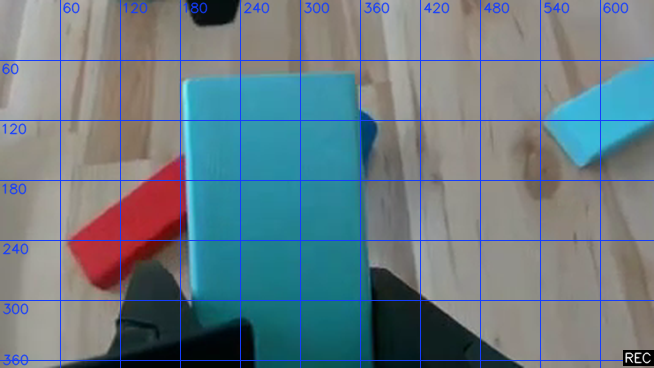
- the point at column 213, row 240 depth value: 3.6 inches
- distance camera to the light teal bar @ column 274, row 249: 3.7 inches
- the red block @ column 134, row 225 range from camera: 10.2 inches
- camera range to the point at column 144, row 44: 12.5 inches
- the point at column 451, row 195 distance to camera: 10.4 inches
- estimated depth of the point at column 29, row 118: 11.9 inches
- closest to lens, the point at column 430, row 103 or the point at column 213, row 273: the point at column 213, row 273
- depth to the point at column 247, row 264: 3.6 inches
